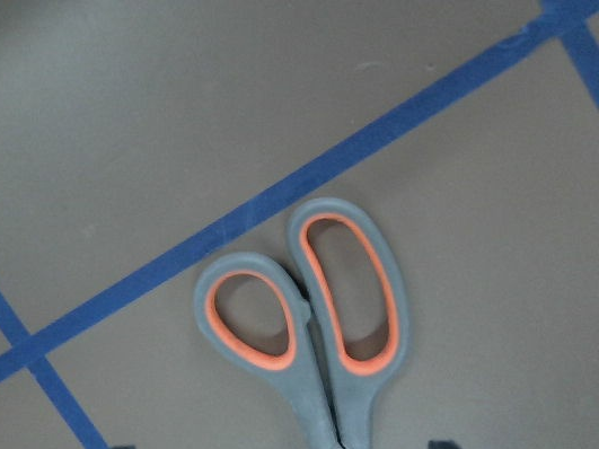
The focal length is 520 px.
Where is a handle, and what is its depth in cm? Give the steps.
Location: (354, 394)
Edges: (322, 334), (408, 311)
Size in the image = sqrt((408 - 322)**2 + (334 - 311)**2) = 89 px
Real size ~ 3.4 cm
Depth = focal length * real size / size in the image = 520 * 3.4 / 89 = 19.9 cm
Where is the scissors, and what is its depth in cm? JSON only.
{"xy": [340, 445], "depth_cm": 21.8}
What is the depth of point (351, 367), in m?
0.206
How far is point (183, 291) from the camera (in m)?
0.213
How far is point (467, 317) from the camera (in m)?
0.203
